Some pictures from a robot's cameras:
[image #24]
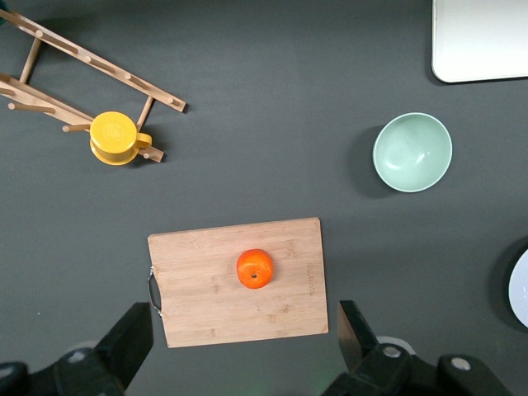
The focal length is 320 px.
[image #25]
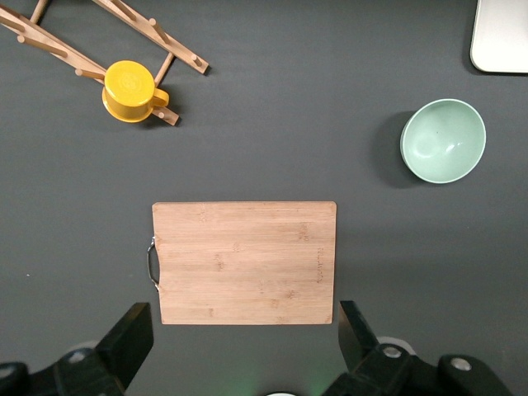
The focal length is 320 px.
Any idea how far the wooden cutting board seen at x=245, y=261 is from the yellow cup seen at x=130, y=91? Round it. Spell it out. Thirty-four centimetres
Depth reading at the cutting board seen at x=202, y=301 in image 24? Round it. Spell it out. Sixty-four centimetres
